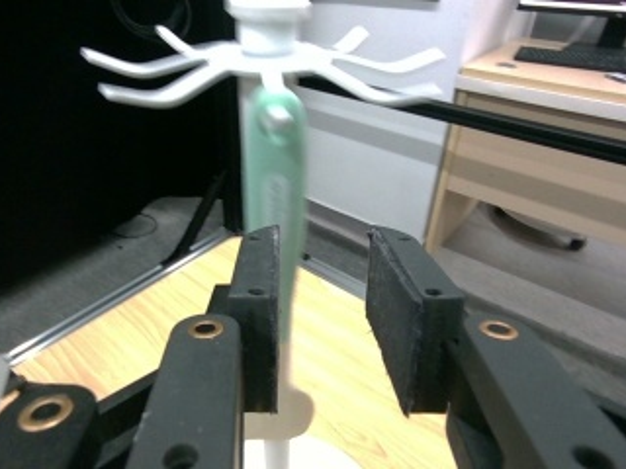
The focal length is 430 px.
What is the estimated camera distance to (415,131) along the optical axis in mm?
1474

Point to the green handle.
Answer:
(274, 186)

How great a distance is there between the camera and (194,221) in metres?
1.698

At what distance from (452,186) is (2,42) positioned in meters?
1.450

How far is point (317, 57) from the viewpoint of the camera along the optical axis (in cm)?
13.3

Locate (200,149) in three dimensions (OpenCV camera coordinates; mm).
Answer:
(-514, -388, 1912)

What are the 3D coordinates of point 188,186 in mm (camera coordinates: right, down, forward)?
(-579, -223, 1947)

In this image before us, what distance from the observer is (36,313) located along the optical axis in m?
1.410

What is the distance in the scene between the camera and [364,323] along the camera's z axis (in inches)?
24.00

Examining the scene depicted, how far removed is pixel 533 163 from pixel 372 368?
1.062 metres

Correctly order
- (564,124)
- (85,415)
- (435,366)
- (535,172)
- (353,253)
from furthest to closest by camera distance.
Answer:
(353,253) → (535,172) → (564,124) → (435,366) → (85,415)

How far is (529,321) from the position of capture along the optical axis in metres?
1.478

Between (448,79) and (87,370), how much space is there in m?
1.257

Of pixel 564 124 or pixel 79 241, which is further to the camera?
pixel 79 241

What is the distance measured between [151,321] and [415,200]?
3.947ft

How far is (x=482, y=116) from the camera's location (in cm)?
101.9

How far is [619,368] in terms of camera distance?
1.333 meters

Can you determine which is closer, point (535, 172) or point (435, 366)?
point (435, 366)
